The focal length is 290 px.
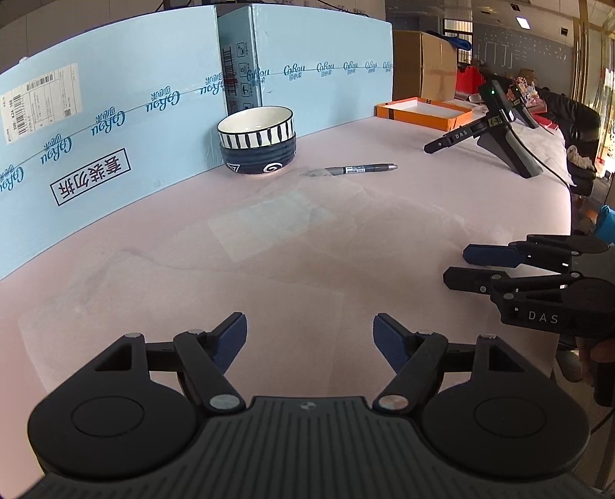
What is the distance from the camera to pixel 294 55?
45.3 centimetres

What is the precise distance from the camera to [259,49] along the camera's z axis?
0.399 metres

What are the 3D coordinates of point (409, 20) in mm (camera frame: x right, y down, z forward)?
(2246, -5104, 4576)

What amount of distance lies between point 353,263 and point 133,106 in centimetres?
36.7

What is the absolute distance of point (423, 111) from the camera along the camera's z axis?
751mm

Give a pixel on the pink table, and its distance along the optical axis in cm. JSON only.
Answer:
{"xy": [480, 200], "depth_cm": 32.9}

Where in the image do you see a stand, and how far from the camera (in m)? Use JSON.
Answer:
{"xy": [499, 130], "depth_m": 0.373}

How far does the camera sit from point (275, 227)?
0.981 ft

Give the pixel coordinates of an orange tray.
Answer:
(423, 111)

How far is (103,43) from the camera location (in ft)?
0.767

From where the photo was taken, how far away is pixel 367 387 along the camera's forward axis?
158 millimetres

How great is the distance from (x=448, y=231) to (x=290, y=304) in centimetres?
18.2

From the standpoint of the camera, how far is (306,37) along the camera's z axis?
447mm

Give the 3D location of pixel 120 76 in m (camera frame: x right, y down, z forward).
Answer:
(-0.258, -0.239, 0.279)

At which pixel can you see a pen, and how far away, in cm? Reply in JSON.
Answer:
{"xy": [361, 169], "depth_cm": 39.5}

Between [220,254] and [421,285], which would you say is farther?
[220,254]

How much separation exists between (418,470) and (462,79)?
167.1 cm

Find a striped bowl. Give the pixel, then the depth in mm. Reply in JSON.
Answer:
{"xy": [256, 139], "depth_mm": 356}

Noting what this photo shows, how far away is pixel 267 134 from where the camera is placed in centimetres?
35.6

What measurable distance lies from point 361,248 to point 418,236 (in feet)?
0.203

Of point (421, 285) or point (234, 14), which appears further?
point (234, 14)

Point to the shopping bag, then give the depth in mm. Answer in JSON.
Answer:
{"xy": [268, 222], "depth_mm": 307}

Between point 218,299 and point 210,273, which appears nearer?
point 218,299
